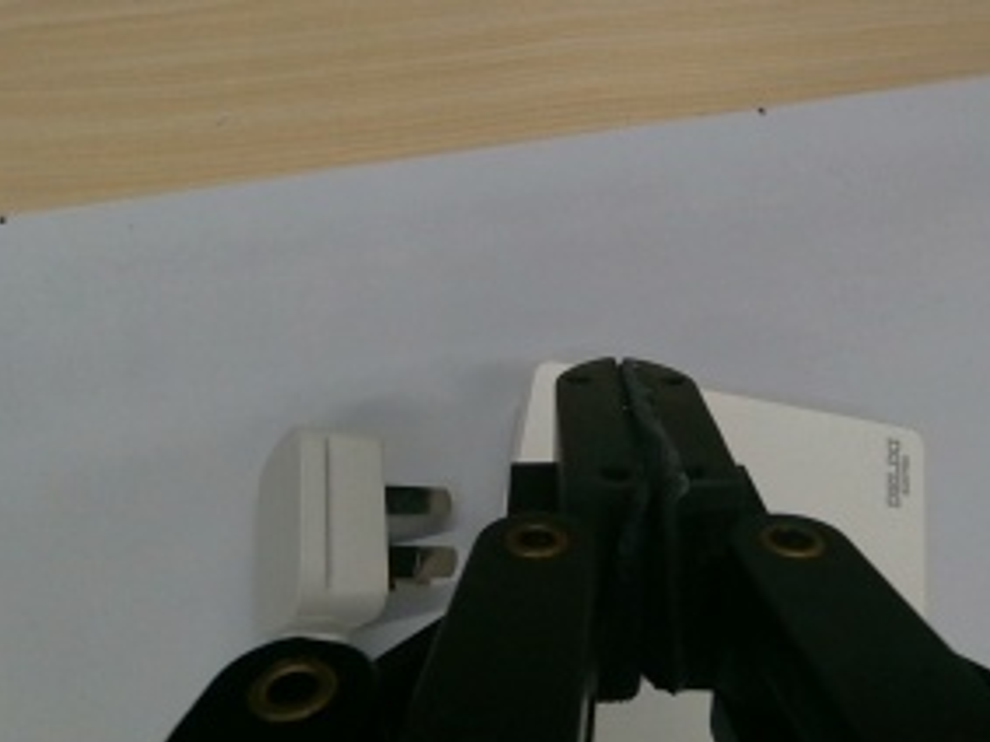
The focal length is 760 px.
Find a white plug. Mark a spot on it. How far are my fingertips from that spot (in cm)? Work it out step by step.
Where the fingertips would meet: pixel (635, 464), depth: about 11.2 cm
White plug: pixel (334, 568), depth: about 13.0 cm
Ahead = object depth - fingertip depth = 13.0 - 11.2 = 1.8 cm
Right of the fingertips: about -5.0 cm
Down from the fingertips: about 1.9 cm
Distance = sqrt(ahead^2 + right^2 + down^2) = sqrt(1.8^2 + (-5.0)^2 + 1.9^2) = 5.6 cm
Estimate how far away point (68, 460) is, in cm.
16.4
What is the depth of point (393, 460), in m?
0.172
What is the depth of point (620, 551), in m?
0.083
